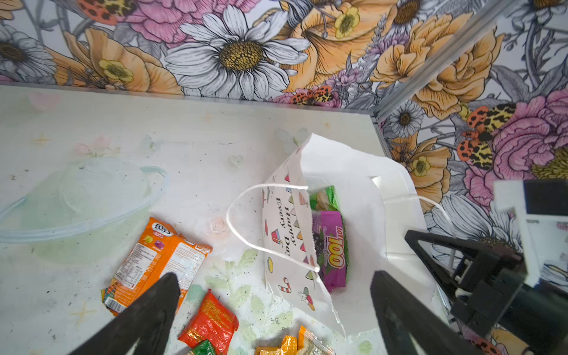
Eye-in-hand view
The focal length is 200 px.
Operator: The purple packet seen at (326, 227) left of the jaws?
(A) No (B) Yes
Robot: (A)
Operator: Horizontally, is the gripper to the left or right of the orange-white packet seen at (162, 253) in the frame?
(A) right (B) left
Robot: (A)
